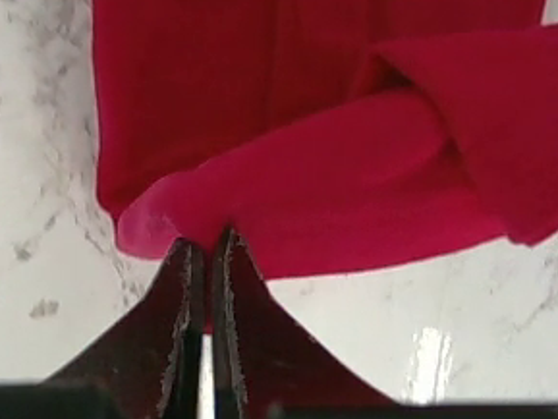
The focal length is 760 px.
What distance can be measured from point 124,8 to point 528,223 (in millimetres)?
141

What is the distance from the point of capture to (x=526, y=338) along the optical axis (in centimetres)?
36.4

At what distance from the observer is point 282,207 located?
0.503 feet

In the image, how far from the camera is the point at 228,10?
24.6 cm

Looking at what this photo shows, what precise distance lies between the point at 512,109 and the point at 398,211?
0.03 meters

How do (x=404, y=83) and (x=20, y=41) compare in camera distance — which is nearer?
(x=404, y=83)

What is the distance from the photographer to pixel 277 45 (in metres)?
0.25

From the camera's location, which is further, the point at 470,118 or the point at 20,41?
the point at 20,41

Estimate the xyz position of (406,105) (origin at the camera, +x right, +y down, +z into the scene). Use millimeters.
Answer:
(28, -24, 171)

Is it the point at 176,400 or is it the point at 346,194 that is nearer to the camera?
the point at 176,400

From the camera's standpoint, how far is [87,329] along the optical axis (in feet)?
0.95

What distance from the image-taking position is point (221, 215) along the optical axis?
0.15 m

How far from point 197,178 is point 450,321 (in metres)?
0.22

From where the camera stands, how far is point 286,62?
0.26m

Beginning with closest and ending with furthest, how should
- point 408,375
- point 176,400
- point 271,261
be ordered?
point 176,400, point 271,261, point 408,375

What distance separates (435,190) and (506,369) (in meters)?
0.23

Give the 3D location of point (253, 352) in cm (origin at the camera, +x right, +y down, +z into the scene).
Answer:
(-0.3, 1.7, 9.0)

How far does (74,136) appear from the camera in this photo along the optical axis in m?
0.26

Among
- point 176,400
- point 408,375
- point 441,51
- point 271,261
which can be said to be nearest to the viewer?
point 176,400

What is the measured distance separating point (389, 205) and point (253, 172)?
0.03m

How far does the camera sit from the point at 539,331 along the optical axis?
36.5 centimetres

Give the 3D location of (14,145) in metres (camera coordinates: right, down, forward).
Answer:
(-0.090, -0.022, 0.250)

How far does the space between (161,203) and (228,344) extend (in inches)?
2.33
